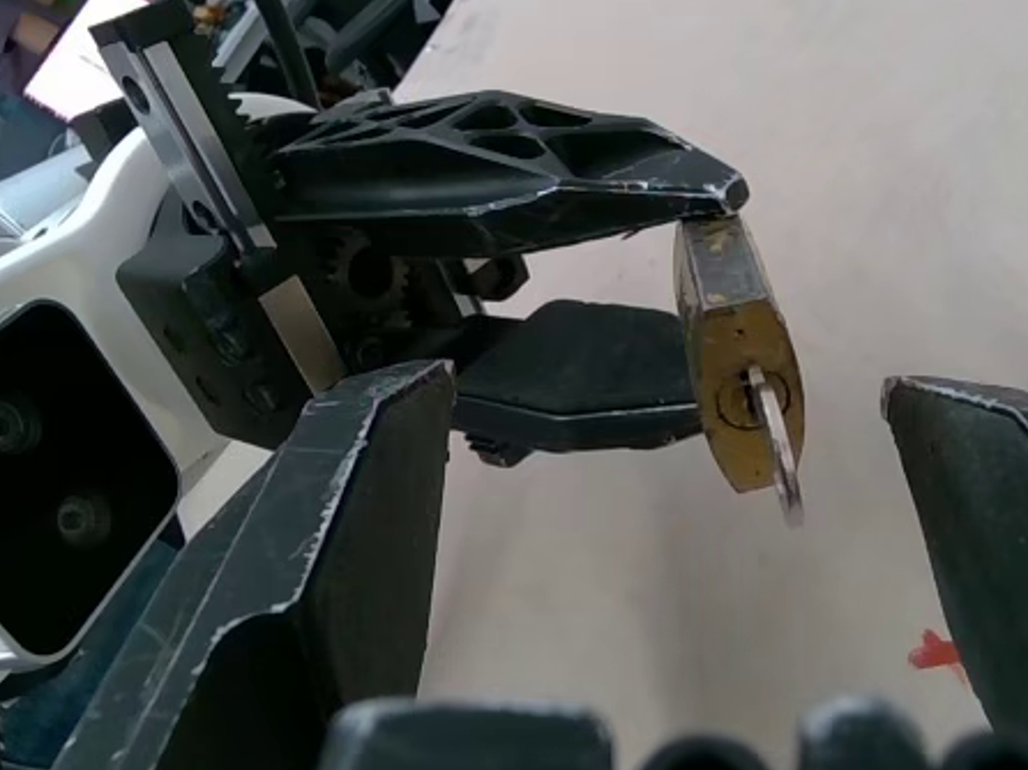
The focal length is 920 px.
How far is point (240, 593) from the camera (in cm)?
6.1
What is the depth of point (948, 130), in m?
0.249
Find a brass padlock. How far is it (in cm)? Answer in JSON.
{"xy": [731, 363], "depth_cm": 9.4}
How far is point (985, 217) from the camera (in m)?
0.223
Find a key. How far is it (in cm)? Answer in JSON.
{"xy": [780, 455], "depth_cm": 9.0}
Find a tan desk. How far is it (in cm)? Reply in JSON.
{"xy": [1026, 97], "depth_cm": 23.4}
